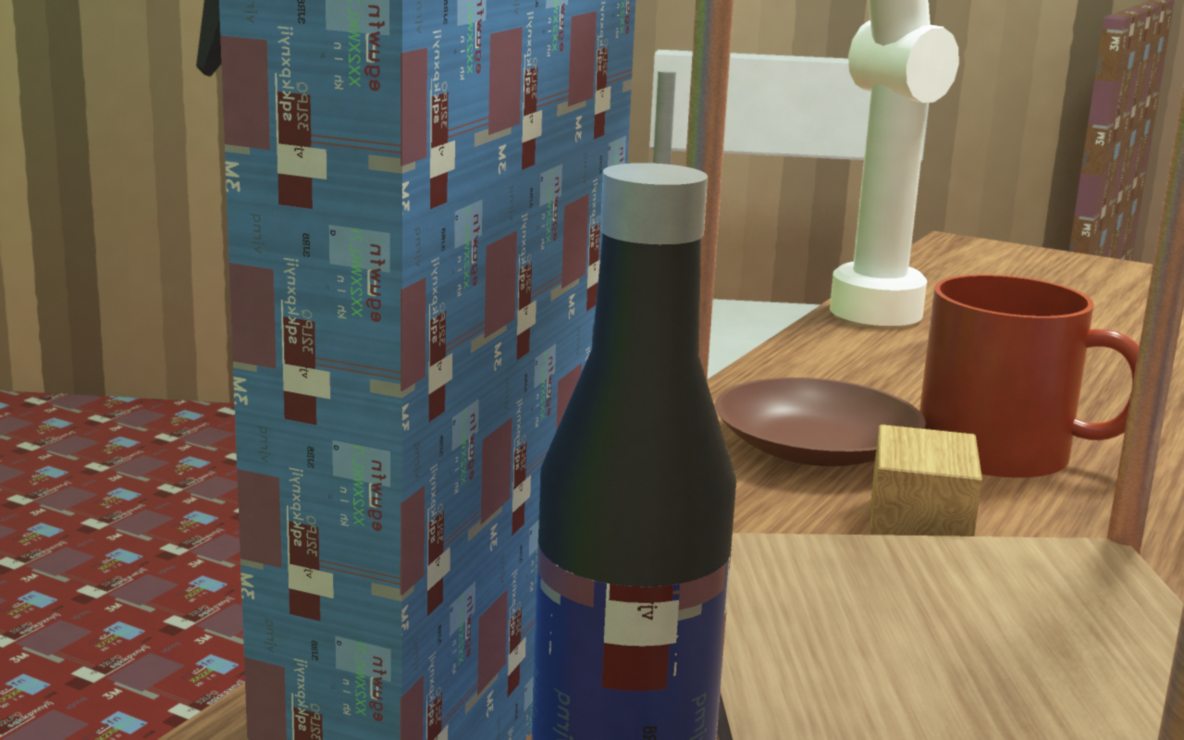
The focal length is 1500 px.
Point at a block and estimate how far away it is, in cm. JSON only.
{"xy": [925, 483], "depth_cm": 72.2}
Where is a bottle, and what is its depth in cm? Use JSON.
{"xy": [636, 490], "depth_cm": 43.1}
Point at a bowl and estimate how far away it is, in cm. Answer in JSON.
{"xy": [813, 418], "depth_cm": 89.3}
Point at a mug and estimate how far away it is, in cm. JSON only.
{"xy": [1014, 370], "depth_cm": 81.1}
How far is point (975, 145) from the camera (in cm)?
292.7
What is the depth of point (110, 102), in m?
2.974
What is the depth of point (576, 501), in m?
0.436
